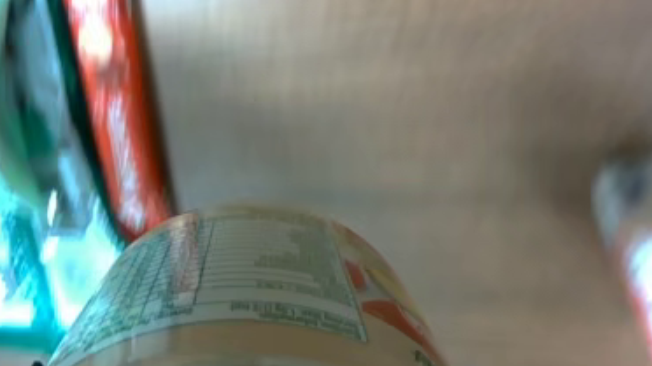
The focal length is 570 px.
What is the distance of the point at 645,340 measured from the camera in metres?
0.238

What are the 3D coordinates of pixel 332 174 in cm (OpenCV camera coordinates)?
(0.2, -0.4, 24.4)

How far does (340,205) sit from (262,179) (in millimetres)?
37

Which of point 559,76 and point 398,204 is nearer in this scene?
point 559,76

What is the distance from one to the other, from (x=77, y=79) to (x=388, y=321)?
215mm

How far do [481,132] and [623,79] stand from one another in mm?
47

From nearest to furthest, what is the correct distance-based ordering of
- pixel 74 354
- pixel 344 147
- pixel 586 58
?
pixel 74 354 → pixel 586 58 → pixel 344 147

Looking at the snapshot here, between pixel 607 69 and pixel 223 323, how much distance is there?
0.179m

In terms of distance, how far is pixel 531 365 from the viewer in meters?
0.256

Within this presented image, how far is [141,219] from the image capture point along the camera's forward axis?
266 millimetres

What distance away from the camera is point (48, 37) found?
23.8 cm

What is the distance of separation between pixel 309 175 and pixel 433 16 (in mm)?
82

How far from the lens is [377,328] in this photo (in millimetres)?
78

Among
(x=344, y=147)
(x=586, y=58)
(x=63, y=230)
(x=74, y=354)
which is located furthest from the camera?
(x=63, y=230)

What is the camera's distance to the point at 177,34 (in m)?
0.237

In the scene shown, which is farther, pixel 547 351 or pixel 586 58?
pixel 547 351

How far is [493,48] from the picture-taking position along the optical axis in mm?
210

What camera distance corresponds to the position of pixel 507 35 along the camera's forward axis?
8.15 inches

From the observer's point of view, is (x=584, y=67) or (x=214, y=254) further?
(x=584, y=67)

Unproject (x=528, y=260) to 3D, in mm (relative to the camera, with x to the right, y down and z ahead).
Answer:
(79, 31, 237)

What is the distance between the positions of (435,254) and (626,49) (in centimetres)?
10.2

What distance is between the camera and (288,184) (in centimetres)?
25.2

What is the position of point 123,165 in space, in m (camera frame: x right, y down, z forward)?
(-0.095, -0.008, 0.256)
